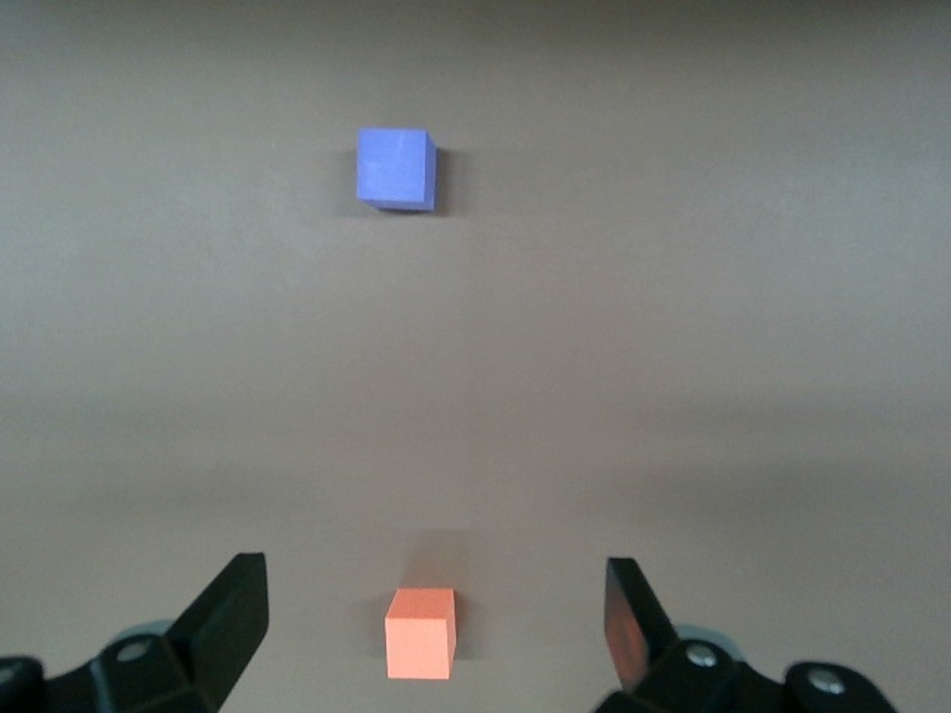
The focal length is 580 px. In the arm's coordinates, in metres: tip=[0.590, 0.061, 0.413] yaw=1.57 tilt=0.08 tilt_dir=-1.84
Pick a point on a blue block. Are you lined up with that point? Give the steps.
Blue block: pixel (394, 156)
Going straight down, the gripper lands at: (495, 379)
Offset right in the picture ≈ -0.083 m
Offset up in the picture ≈ 0.201 m
Picture right, in the arm's axes = (cos(yaw), sin(yaw)) = (cos(1.57), sin(1.57)) = (0.001, 1.000)
Picture up, in the arm's axes = (-sin(yaw), cos(yaw)) = (-1.000, 0.001)
Move = offset right × picture right + offset up × picture up = -0.083 × (0.001, 1.000) + 0.201 × (-1.000, 0.001) = (-0.201, -0.083) m
Goal = tip + move = (0.590, 0.061) + (-0.201, -0.083) = (0.389, -0.022) m
Length of the move = √((-0.201)² + (-0.083)²) = 0.217 m
Lined up (within 0.02 m)? 0.217 ≥ 0.02, so no
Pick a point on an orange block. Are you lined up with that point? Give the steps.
Orange block: pixel (421, 617)
Going straight down, the gripper lands at: (495, 379)
Offset right in the picture ≈ -0.072 m
Offset up in the picture ≈ -0.226 m
Picture right, in the arm's axes = (cos(yaw), sin(yaw)) = (cos(1.57), sin(1.57)) = (0.001, 1.000)
Picture up, in the arm's axes = (-sin(yaw), cos(yaw)) = (-1.000, 0.001)
Move = offset right × picture right + offset up × picture up = -0.072 × (0.001, 1.000) + (-0.226) × (-1.000, 0.001) = (0.226, -0.072) m
Goal = tip + move = (0.590, 0.061) + (0.226, -0.072) = (0.816, -0.011) m
Length of the move = √(0.226² + (-0.072)²) = 0.237 m
Lined up (within 0.02 m)? 0.237 ≥ 0.02, so no
